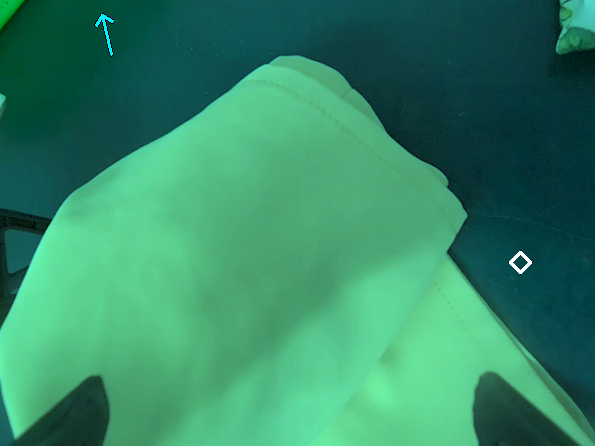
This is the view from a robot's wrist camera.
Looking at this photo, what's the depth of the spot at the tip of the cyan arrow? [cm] 32.8 cm.
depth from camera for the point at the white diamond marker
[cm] 19.0 cm.
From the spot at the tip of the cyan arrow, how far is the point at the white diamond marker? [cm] 38.3 cm.
